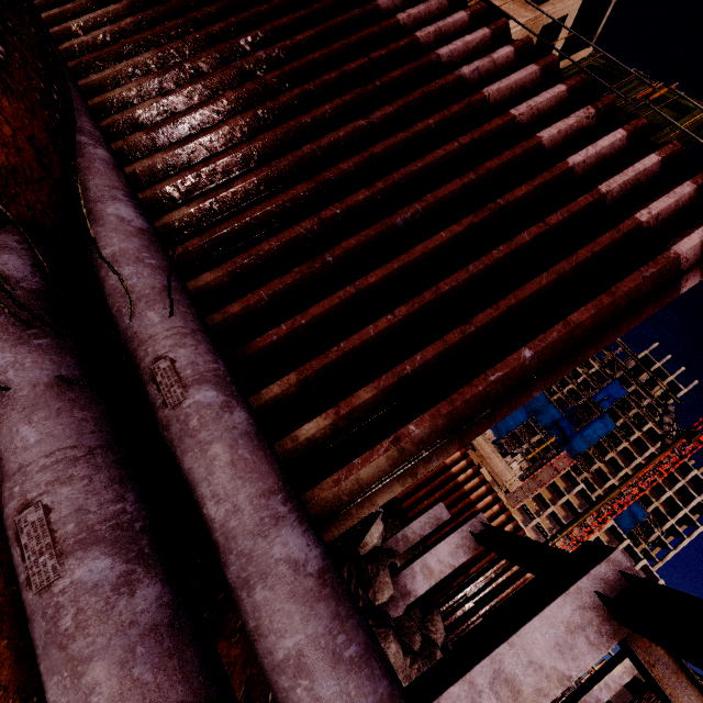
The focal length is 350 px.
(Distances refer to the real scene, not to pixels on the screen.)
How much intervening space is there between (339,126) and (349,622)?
5.30m

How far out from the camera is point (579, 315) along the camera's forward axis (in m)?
3.44

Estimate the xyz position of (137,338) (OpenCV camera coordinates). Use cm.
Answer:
(-169, -10, 278)

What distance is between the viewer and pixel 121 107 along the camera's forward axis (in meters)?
4.95

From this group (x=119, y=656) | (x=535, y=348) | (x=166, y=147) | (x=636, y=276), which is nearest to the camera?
(x=119, y=656)

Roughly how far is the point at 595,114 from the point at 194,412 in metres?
5.73

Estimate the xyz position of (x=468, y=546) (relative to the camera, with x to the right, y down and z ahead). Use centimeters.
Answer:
(277, 462, 834)

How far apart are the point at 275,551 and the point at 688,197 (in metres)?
5.46

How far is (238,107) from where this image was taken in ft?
15.9

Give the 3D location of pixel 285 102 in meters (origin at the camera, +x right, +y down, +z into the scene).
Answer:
(-0.89, -3.34, 4.72)

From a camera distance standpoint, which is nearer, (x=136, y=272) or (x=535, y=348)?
(x=136, y=272)

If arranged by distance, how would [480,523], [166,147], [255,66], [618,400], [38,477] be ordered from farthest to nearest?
[618,400] > [480,523] > [255,66] > [166,147] > [38,477]

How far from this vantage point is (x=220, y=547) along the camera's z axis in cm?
228

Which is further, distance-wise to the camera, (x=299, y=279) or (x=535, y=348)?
(x=299, y=279)

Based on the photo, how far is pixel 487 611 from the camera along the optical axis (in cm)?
1593

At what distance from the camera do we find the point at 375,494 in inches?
125

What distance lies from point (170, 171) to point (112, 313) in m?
2.53

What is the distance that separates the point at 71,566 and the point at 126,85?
239 inches

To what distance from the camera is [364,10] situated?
532 centimetres

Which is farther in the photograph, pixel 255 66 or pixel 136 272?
pixel 255 66

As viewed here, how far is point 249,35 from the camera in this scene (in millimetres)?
5219

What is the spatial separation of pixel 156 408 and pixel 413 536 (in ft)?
41.5

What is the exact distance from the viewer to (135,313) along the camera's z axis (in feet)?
9.31
